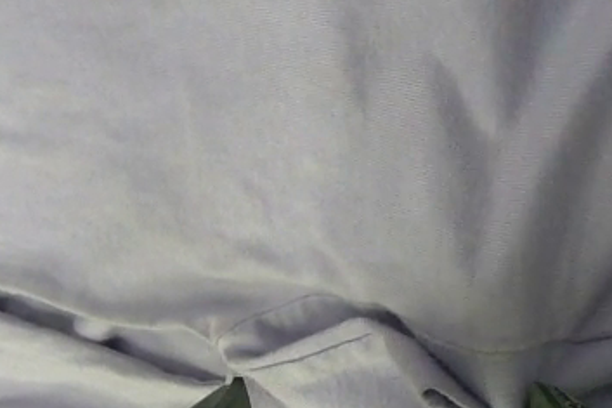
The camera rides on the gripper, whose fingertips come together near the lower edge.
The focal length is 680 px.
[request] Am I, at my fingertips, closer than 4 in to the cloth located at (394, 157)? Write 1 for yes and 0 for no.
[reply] 1
